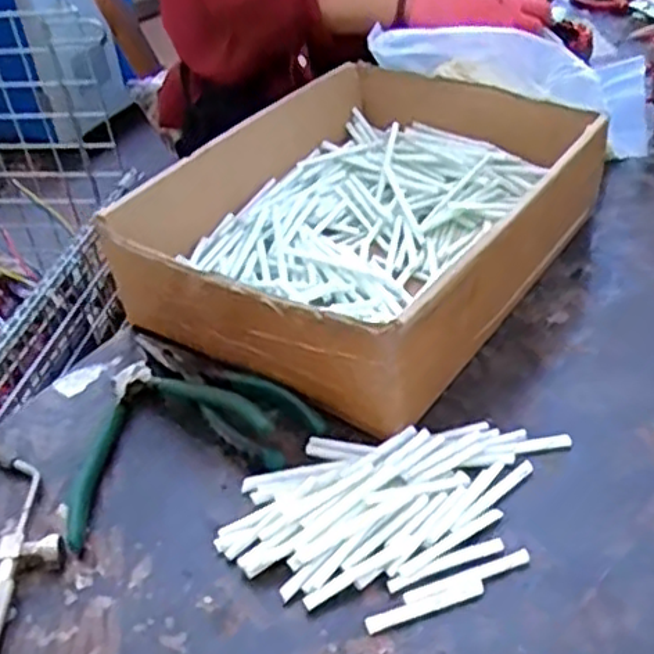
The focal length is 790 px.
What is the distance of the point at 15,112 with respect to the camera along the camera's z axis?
1.161m

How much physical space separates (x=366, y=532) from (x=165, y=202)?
0.298 meters

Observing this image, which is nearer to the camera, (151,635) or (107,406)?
(151,635)

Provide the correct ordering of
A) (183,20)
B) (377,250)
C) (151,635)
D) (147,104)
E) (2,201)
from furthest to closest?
(2,201) → (147,104) → (183,20) → (377,250) → (151,635)

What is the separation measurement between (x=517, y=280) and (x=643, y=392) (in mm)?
109

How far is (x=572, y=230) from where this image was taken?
0.602 metres

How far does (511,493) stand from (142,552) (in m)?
0.201

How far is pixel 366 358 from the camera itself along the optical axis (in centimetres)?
43.5

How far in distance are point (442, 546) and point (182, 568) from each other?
0.134 meters

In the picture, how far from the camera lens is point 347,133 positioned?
2.307 ft

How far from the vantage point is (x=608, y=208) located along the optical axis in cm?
65.7

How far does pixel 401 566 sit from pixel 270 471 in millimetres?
95

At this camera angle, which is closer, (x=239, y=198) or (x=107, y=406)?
(x=107, y=406)

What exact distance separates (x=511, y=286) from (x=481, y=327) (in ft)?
0.136

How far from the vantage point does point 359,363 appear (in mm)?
441

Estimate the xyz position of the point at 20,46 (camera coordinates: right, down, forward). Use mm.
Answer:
(-441, -403, 1115)

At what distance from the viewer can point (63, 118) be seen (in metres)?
1.251

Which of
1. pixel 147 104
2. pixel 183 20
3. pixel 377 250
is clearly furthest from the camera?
pixel 147 104

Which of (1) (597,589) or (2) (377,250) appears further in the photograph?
(2) (377,250)

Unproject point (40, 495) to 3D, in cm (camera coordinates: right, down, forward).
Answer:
(-16.5, 9.7, 45.9)

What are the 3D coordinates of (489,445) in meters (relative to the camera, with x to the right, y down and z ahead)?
(0.093, 0.067, 0.453)

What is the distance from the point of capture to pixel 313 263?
57.8 centimetres

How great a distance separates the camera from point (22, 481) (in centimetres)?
46.7
